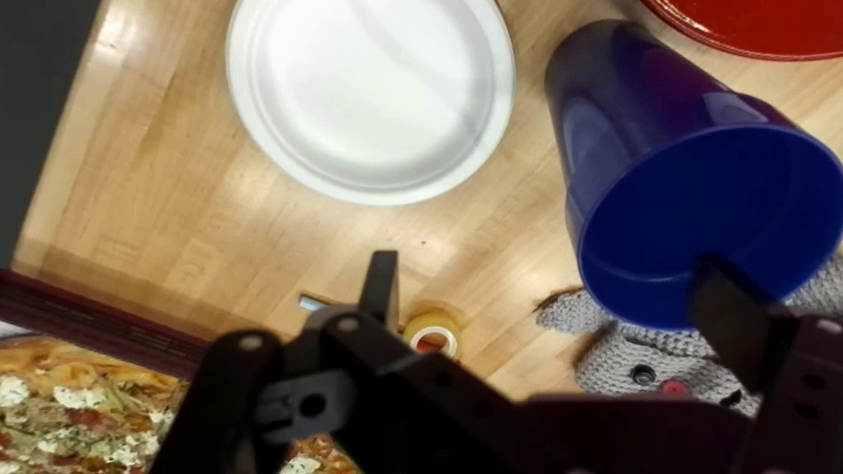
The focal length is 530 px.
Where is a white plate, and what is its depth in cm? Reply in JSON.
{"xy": [370, 58], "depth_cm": 28.9}
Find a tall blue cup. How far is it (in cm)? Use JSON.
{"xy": [700, 178], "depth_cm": 22.6}
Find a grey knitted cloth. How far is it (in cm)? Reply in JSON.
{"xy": [626, 347], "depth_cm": 40.2}
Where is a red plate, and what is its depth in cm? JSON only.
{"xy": [768, 3], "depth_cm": 26.3}
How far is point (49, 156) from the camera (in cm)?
33.6
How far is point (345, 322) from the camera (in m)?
0.11
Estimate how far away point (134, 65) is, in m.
0.30
